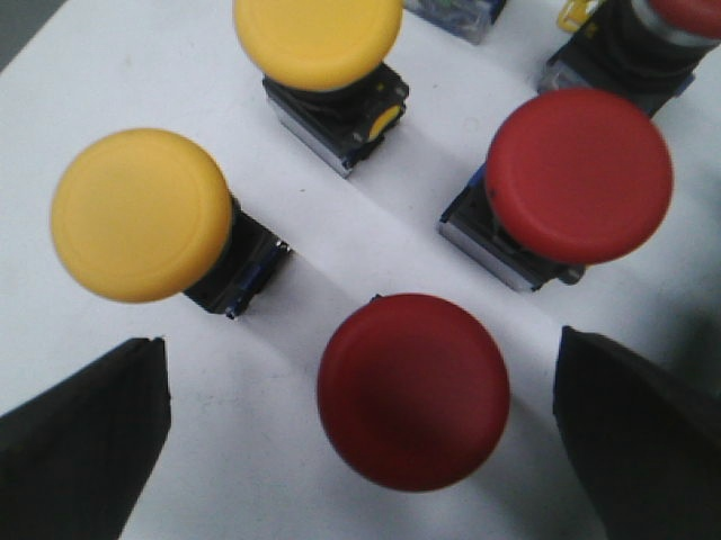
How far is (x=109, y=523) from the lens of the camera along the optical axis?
0.08 m

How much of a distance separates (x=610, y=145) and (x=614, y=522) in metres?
0.07

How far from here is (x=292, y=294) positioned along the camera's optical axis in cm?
18.7

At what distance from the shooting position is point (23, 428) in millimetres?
66

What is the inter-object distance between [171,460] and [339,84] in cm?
13.2

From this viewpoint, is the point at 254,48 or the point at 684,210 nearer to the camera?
the point at 254,48

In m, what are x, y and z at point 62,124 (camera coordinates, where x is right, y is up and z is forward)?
(-0.107, 0.043, 0.199)

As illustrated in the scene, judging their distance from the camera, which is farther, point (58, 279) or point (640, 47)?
point (58, 279)

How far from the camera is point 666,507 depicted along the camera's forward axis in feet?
0.24

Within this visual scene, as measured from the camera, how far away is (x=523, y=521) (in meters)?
0.17

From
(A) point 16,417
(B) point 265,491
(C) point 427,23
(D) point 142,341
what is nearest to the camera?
(A) point 16,417

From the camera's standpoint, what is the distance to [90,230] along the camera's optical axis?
0.377 ft

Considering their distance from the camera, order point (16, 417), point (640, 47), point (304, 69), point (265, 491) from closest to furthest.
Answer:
1. point (16, 417)
2. point (304, 69)
3. point (640, 47)
4. point (265, 491)

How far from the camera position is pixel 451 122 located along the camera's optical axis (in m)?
0.20

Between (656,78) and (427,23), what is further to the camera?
(427,23)

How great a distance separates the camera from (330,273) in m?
0.19

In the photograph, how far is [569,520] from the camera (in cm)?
17.3

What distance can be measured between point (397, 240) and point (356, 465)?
9.4cm

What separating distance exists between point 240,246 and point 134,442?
7.0cm

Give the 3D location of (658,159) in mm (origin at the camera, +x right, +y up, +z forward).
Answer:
(61, 18, 114)

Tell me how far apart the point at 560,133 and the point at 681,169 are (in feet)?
0.33

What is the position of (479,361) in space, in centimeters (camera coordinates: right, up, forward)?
(2.3, -2.3, 10.8)

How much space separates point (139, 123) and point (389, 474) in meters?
0.15
